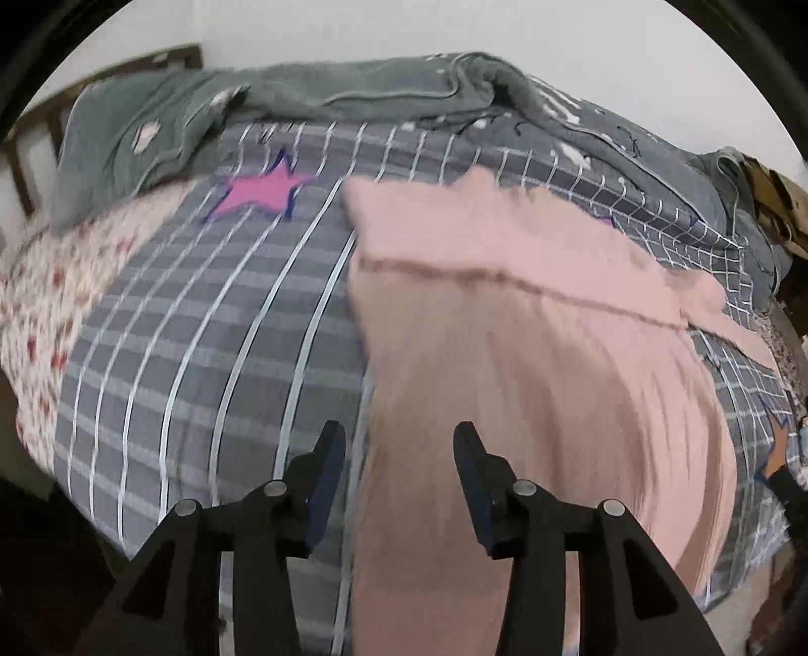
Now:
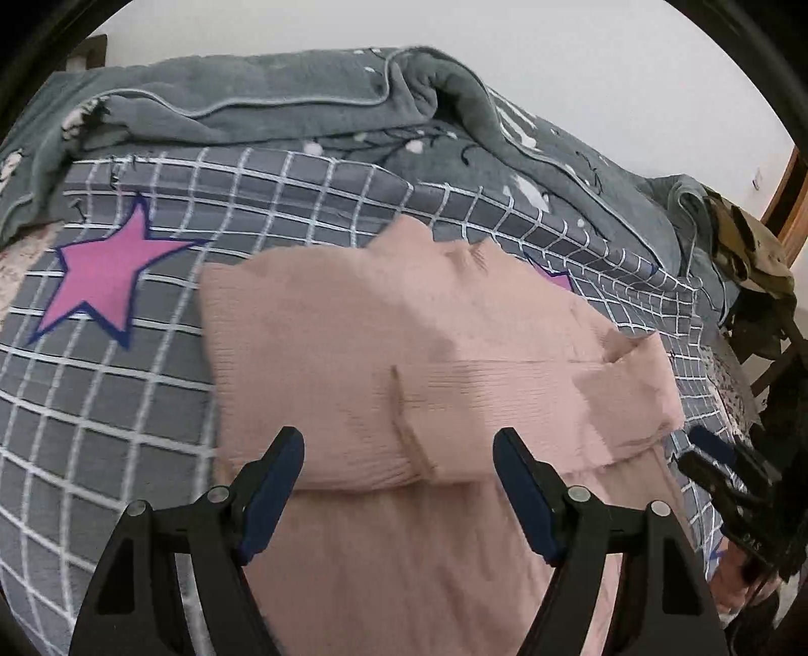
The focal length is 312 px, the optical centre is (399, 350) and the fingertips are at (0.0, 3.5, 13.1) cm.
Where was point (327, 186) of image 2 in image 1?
[420, 150]
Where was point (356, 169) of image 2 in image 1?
[440, 137]
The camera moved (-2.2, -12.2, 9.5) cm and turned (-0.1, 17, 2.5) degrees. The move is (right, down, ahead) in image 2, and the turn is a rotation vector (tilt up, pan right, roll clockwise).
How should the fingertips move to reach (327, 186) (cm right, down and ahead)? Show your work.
Match in image 1: (420, 150)
Lens distortion: too large to triangulate
Depth by eye ≈ 26.0 cm
Right of the camera ≈ -6.8 cm
Down from the camera ≈ -15.5 cm
From the fingertips = (right, down, depth) - fingertips = (-6.8, -15.5, 26.0) - (0.0, 3.5, 13.1) = (-6.8, -19.0, 12.9) cm
Between the fingers? no
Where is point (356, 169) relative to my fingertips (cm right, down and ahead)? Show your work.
Match in image 1: (440, 137)
Lens distortion: too large to triangulate
Depth by eye ≈ 26.5 cm
Right of the camera ≈ -4.2 cm
Down from the camera ≈ -17.7 cm
From the fingertips = (right, down, depth) - fingertips = (-4.2, -17.7, 26.5) - (0.0, 3.5, 13.1) = (-4.2, -21.2, 13.4) cm
Between the fingers? no
